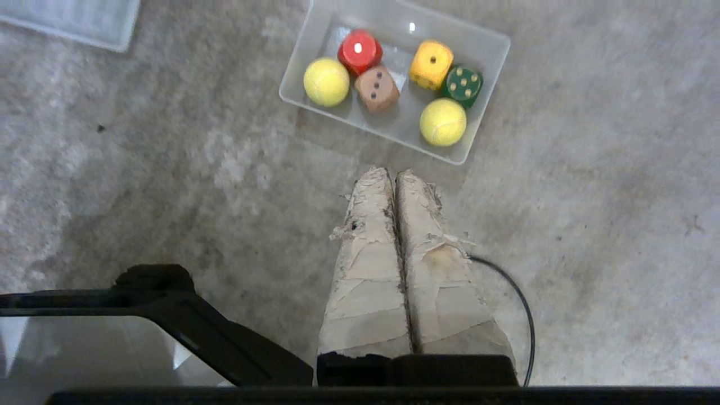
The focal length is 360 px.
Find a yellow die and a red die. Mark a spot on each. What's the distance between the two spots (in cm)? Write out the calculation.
Yellow die: pixel (431, 65), depth ≈ 49.0 cm
Red die: pixel (361, 49), depth ≈ 49.5 cm
Difference across the image ≈ 9.8 cm
Depth difference = 49.5 - 49.0 = 0.5 cm
Total distance = √(difference across the image² + depth difference²) = √(9.8² + 0.5²) = 9.8 cm
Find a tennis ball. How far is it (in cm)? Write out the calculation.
Location: (326, 80)
Edges: (304, 82), (349, 82)
Apparent size = 349 - 304 = 45 px
Physical size ≈ 6.3 cm
Depth = focal length · physical size / apparent size = 360 · 6.3 / 45 = 50.4 cm
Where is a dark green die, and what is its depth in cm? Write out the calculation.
Location: (463, 80)
Edges: (446, 77), (478, 93)
Apparent size = √((478 - 446)² + (93 - 77)²) = 36 px
Physical size ≈ 4.9 cm
Depth = focal length · physical size / apparent size = 360 · 4.9 / 36 = 49.0 cm
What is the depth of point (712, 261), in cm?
53.4
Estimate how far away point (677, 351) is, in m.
0.54
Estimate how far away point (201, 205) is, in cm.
56.5
